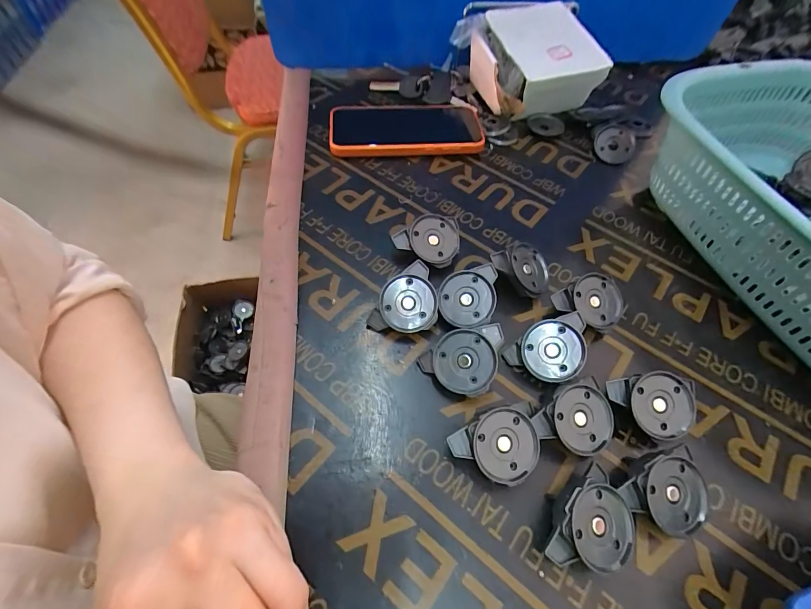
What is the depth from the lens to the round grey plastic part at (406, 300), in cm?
28.6
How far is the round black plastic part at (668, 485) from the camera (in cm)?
22.6
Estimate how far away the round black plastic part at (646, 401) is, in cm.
25.5
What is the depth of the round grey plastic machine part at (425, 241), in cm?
32.0
